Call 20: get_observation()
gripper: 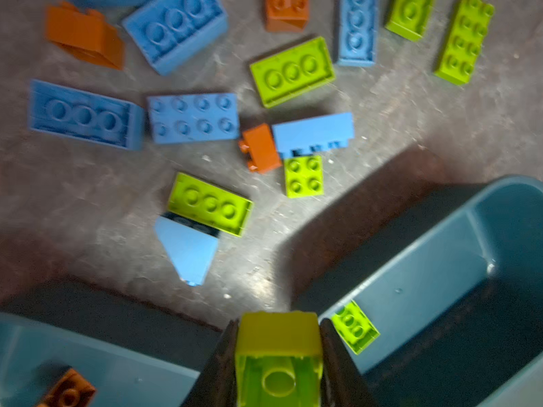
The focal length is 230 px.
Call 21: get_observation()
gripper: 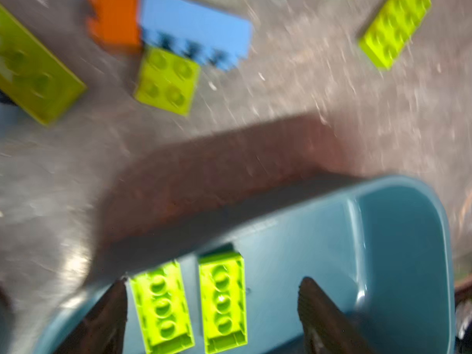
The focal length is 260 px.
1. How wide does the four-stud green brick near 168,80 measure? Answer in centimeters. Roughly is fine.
3
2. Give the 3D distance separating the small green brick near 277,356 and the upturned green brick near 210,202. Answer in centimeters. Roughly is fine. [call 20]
14
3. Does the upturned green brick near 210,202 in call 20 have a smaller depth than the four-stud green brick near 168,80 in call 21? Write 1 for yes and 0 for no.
0
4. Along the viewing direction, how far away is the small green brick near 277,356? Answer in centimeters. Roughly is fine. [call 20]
8
